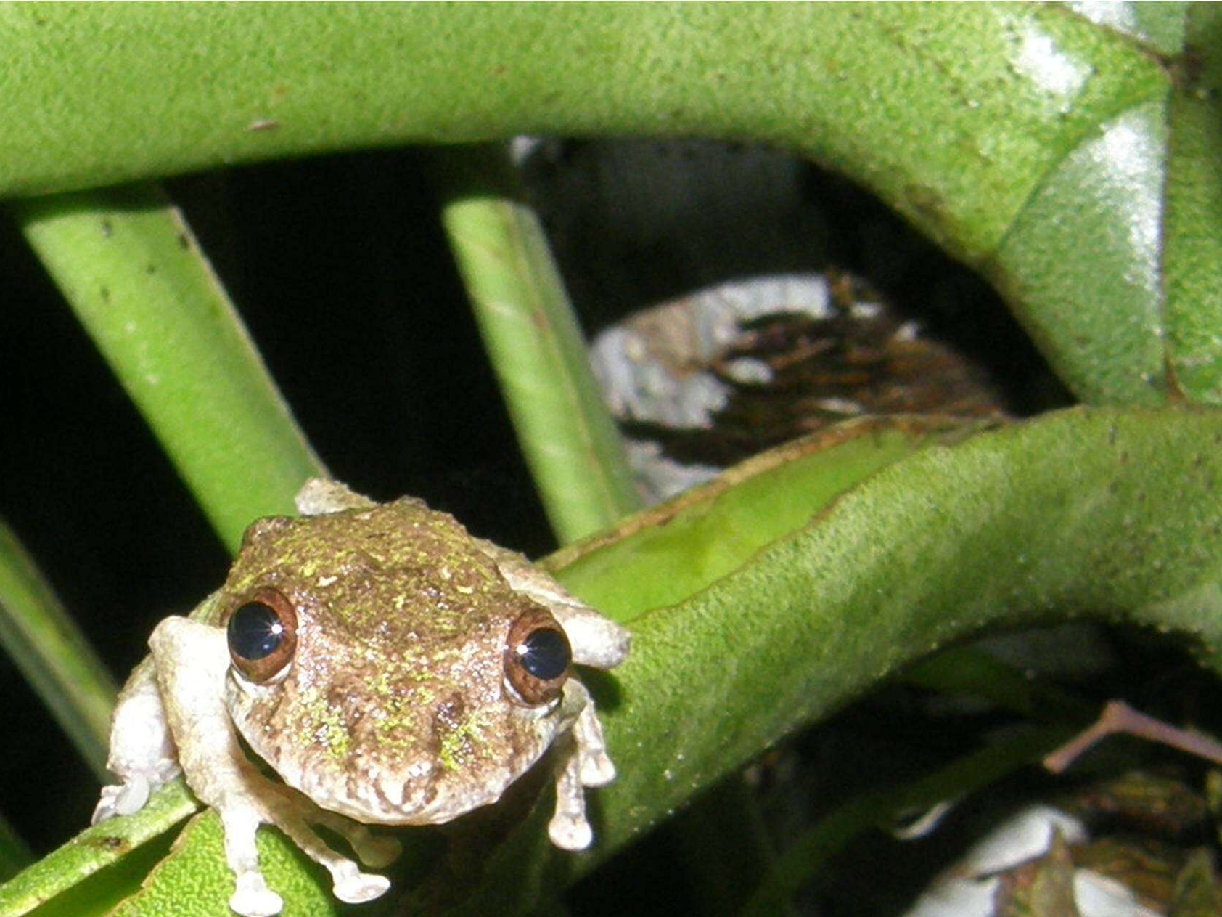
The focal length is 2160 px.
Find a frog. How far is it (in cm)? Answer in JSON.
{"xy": [363, 693], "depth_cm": 10.1}
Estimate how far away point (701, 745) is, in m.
0.100
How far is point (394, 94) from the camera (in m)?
0.116
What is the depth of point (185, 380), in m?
0.120
